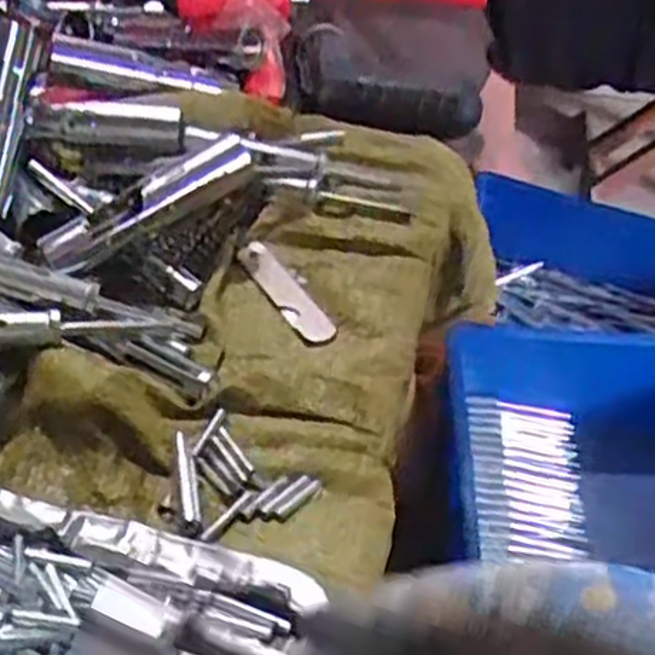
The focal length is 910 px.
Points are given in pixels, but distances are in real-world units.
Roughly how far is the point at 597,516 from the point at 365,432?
595 millimetres

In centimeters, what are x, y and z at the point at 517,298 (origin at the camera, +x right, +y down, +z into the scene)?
(28.1, -4.2, 138.5)

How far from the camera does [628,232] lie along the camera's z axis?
1.334 meters

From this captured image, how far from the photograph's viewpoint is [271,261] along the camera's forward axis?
20.16 inches

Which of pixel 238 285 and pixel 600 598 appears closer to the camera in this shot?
pixel 600 598

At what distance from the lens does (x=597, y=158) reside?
163.5 cm

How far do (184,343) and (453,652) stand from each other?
0.260 metres

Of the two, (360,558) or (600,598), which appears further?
(360,558)

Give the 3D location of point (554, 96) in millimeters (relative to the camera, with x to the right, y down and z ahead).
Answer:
(410, -418, 1728)

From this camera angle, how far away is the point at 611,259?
1358 mm

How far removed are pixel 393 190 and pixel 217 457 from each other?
0.220 m

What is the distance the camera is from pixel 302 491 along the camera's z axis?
409 millimetres

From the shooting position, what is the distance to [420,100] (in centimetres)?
59.7

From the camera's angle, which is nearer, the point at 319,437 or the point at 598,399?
the point at 319,437

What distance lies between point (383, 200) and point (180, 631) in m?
0.345

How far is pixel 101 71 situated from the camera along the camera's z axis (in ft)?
1.855

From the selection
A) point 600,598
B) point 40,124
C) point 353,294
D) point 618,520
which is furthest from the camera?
point 618,520

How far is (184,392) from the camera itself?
442 millimetres

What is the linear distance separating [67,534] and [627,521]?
2.378 ft

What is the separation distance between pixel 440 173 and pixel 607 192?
1.103 meters

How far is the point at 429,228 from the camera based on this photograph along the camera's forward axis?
540mm

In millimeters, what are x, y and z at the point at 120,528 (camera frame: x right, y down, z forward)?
(-85, 83, 364)

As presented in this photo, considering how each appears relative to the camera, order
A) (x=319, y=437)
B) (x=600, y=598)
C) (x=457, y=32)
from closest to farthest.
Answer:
(x=600, y=598) < (x=319, y=437) < (x=457, y=32)
